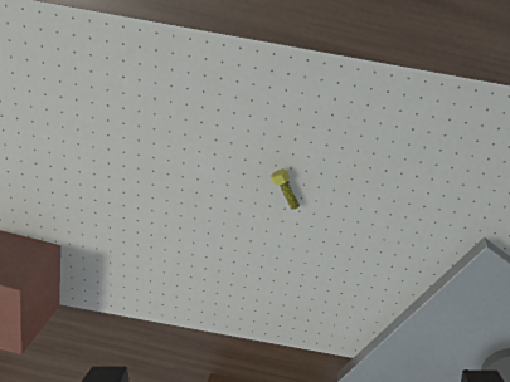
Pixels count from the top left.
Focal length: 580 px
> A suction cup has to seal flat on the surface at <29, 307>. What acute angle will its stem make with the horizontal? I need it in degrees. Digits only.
0
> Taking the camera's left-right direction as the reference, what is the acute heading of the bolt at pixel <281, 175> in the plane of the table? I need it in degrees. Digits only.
64
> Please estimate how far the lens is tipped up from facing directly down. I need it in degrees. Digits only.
28
